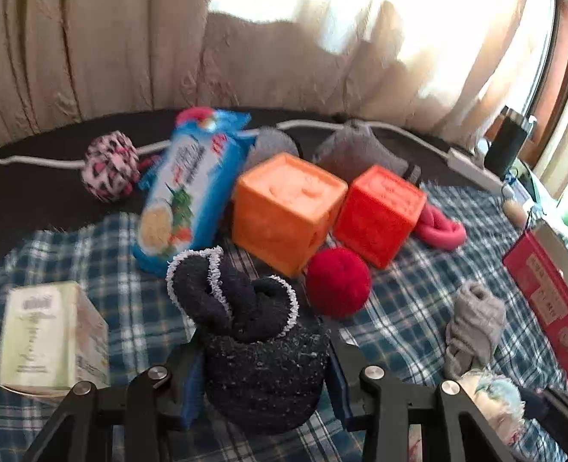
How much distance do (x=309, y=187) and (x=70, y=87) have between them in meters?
0.38

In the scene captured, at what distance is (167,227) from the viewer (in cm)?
14.1

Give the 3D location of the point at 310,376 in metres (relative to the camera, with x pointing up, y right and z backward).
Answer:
(-0.050, 0.010, -0.081)

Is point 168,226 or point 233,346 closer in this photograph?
point 233,346

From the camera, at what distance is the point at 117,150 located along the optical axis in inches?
7.57

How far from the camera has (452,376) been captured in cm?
12.7

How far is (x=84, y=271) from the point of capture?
0.454 ft

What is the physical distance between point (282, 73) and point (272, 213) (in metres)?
0.32

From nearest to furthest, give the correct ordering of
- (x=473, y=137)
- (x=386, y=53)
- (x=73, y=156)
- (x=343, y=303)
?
(x=343, y=303) → (x=73, y=156) → (x=386, y=53) → (x=473, y=137)

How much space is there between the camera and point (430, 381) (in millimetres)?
132

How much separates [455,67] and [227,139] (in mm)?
480

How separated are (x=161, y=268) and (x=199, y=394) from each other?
0.289 feet

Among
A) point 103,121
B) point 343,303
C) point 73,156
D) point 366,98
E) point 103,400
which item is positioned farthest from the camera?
point 366,98

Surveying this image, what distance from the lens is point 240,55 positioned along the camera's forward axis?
32.8 cm

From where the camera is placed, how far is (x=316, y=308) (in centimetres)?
15.0

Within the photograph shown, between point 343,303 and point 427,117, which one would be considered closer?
point 343,303

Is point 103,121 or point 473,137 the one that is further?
point 473,137

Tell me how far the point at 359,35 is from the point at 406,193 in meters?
0.34

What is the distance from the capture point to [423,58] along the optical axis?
0.36 m

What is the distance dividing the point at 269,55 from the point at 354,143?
0.24m

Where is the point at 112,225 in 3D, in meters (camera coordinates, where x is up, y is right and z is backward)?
(0.006, -0.130, -0.171)

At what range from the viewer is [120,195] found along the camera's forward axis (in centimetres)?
19.0

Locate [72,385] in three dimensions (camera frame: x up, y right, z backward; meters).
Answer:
(-0.055, -0.077, -0.060)
